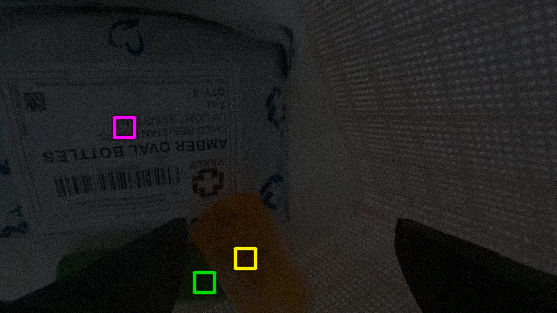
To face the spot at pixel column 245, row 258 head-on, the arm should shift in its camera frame down.
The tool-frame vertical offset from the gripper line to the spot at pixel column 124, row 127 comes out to 1 inch up.
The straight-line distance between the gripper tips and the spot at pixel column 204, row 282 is 4 inches.
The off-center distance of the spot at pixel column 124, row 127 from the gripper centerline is 3 inches left.
